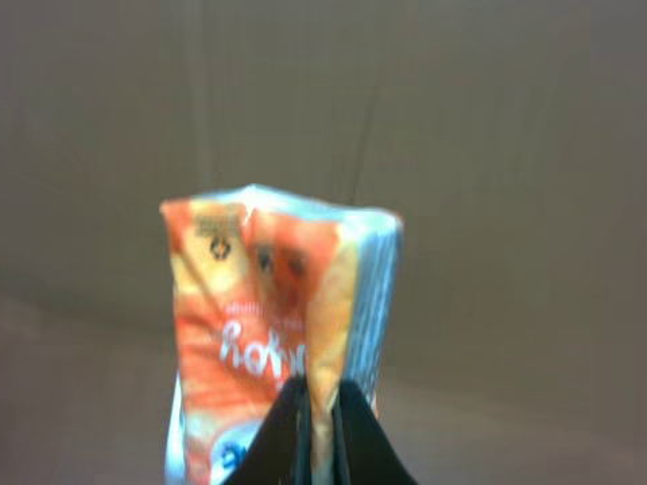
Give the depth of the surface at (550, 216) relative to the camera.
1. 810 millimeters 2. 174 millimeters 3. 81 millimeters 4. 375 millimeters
4
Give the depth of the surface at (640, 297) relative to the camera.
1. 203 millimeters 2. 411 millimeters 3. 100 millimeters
2
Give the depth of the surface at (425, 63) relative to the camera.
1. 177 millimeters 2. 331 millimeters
2
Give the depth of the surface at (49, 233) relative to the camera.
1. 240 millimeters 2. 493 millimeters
2
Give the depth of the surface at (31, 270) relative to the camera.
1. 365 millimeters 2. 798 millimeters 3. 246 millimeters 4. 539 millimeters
4
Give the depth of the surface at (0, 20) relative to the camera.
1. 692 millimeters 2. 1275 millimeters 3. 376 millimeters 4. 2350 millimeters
3
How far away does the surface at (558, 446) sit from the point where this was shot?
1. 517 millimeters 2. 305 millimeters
1
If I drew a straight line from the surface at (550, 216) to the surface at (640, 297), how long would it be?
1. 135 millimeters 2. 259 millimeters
1
